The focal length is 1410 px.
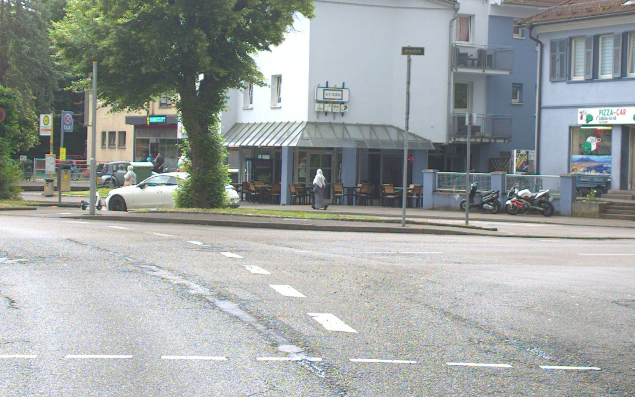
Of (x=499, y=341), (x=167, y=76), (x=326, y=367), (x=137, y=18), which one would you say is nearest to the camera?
(x=326, y=367)

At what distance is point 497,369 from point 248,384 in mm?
2077

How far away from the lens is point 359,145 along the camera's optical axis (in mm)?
57320

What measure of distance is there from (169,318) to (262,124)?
48126 mm

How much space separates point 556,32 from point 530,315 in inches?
1630

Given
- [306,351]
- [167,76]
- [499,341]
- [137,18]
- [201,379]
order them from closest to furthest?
1. [201,379]
2. [306,351]
3. [499,341]
4. [137,18]
5. [167,76]

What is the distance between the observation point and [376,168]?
215ft

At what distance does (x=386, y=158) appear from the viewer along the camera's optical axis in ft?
216

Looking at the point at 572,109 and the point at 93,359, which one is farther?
the point at 572,109

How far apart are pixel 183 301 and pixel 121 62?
23.9m

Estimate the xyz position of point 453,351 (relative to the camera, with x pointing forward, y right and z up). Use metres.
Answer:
(11.46, 1.10, -1.23)

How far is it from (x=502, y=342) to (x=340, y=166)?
161 feet

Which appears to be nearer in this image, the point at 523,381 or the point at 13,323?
the point at 523,381

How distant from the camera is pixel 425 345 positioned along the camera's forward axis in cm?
1173

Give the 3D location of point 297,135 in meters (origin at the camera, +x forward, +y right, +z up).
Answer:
(57.98, -0.83, 2.59)

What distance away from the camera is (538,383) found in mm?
9901

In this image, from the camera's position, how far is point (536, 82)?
2420 inches

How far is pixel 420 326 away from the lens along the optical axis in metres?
13.2

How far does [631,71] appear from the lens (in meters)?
50.7

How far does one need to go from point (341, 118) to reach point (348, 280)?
128 ft

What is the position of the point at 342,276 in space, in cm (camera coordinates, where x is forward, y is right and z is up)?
(1862, 33, -102)

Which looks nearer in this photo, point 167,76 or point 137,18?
point 137,18

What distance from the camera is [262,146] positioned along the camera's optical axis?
6669 cm
